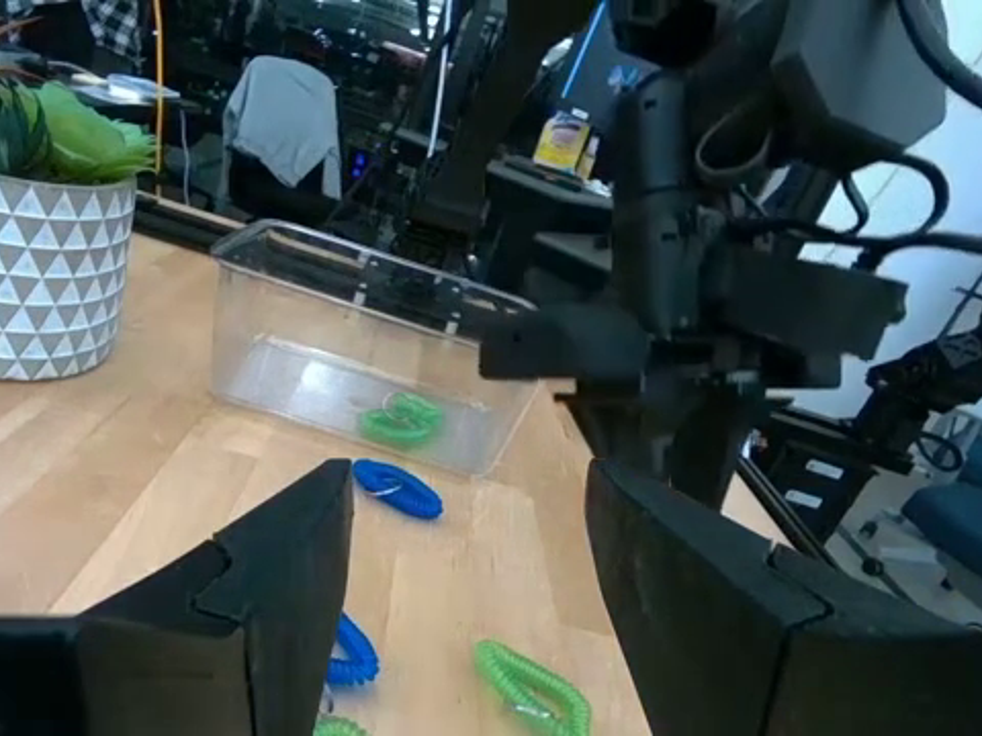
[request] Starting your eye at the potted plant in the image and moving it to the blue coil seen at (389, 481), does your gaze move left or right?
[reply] Right
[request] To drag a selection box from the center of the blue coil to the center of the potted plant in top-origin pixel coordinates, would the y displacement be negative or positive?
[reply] Negative
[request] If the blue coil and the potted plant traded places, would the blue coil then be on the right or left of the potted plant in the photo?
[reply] Left
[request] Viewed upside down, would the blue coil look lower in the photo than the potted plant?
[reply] No
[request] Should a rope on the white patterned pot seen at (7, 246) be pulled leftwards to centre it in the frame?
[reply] No
